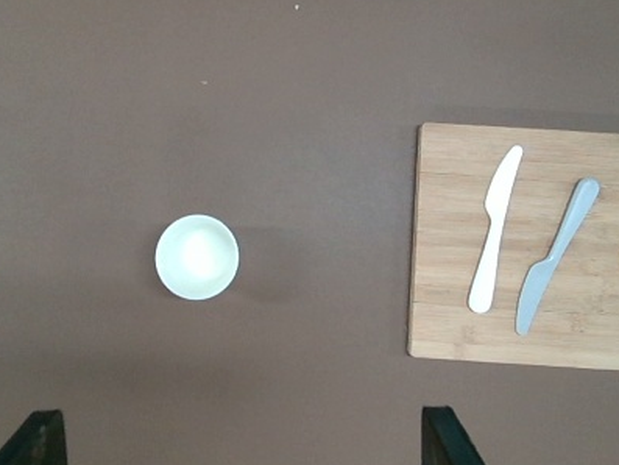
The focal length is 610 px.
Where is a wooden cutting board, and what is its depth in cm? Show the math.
Pixel: (599, 320)
Opposite edges: (571, 365), (585, 133)
Size in pixels = √((585 - 571)² + (365 - 133)²) = 232 px
Physical size ≈ 23.7 cm
Depth = focal length · physical size / size in pixels = 610 · 23.7 / 232 = 62.3 cm
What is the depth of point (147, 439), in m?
0.615
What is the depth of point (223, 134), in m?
0.634
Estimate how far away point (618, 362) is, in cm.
60.7
